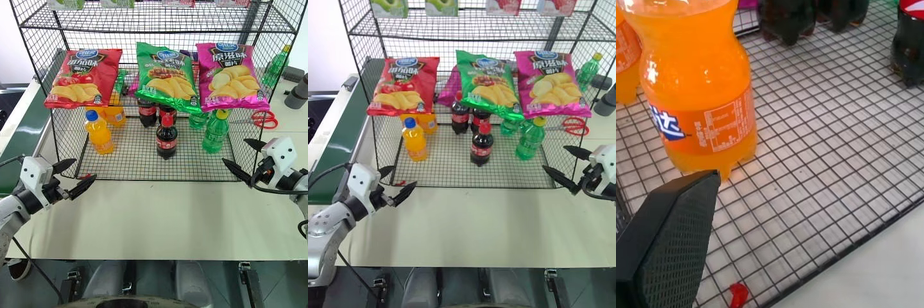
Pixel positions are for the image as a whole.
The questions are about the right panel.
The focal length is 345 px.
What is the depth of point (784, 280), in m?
0.189
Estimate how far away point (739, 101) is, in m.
0.201
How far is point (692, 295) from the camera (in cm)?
8.2
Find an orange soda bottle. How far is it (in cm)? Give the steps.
Position in the image: (692, 67)
Edge pixels: (640, 64), (743, 49)
Apparent size = sqrt((743 - 640)^2 + (64 - 49)^2) = 104 px
True size ≈ 5.7 cm
Distance = focal length * true size / apparent size = 345 * 5.7 / 104 = 18.9 cm
